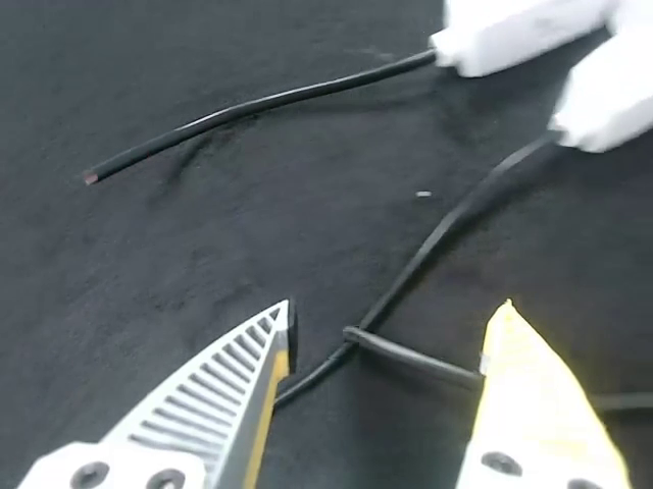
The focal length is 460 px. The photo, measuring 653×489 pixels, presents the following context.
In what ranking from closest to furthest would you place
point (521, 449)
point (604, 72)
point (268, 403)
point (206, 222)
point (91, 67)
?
point (521, 449), point (268, 403), point (604, 72), point (206, 222), point (91, 67)

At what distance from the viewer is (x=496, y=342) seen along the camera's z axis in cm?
10.8

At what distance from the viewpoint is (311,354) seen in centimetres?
15.1

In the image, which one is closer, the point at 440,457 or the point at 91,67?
the point at 440,457

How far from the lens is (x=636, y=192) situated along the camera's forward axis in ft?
0.490

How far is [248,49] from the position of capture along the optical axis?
18.5 centimetres

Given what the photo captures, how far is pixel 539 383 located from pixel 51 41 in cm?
22.3

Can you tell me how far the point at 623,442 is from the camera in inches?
5.20

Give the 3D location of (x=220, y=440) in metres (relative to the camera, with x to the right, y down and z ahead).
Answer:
(-0.016, 0.035, 0.081)

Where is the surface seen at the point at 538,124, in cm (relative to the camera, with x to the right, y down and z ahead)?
(7.7, -3.9, 16.0)

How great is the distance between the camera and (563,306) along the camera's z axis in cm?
14.4

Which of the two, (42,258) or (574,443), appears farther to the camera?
(42,258)

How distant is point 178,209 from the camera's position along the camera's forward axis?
0.172m

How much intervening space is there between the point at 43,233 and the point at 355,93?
12.9 centimetres

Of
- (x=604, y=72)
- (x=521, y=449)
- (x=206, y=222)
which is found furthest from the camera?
(x=206, y=222)

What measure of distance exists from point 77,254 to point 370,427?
0.121 meters

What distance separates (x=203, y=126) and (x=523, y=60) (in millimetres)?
118

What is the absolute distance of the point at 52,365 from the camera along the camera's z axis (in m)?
0.163

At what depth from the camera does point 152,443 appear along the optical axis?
80 millimetres

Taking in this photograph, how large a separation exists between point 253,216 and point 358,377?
0.066 m

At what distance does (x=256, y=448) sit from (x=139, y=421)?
24 millimetres

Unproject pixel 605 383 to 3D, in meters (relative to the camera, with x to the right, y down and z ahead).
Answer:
(0.085, 0.043, 0.137)

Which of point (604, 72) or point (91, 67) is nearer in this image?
point (604, 72)
